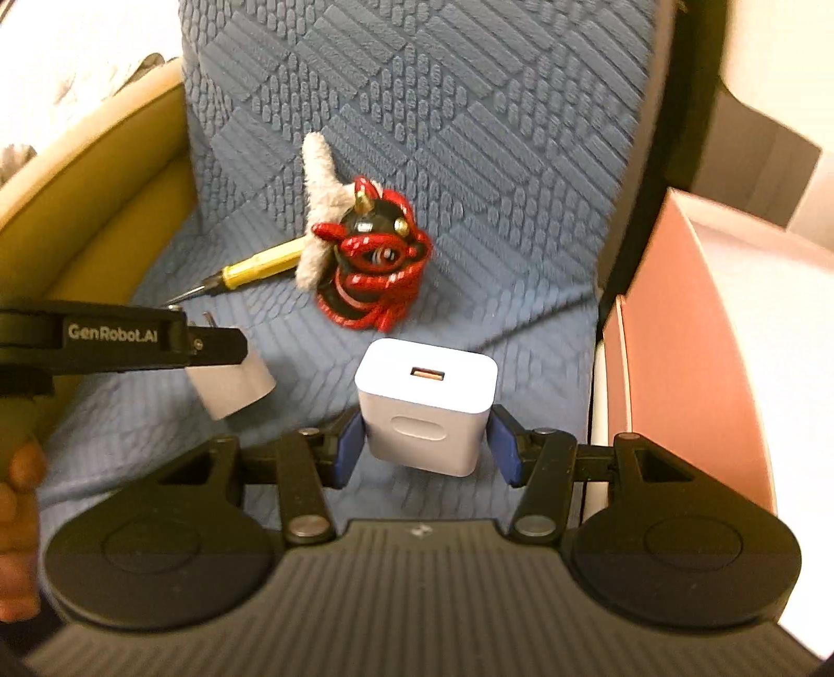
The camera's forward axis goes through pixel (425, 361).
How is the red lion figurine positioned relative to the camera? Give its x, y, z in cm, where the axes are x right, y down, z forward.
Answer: -3.5, -2.7, 23.4
